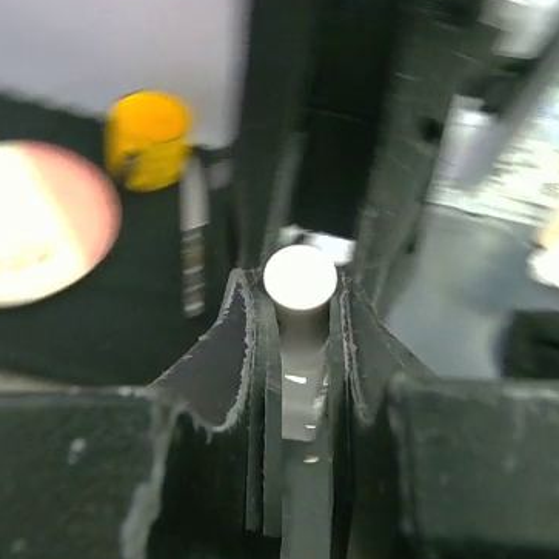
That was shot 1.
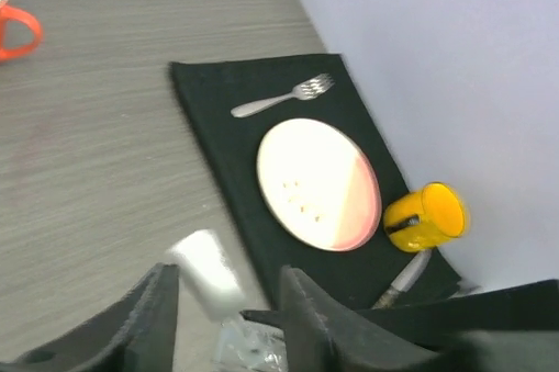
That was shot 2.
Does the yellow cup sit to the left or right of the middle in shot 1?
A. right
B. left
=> B. left
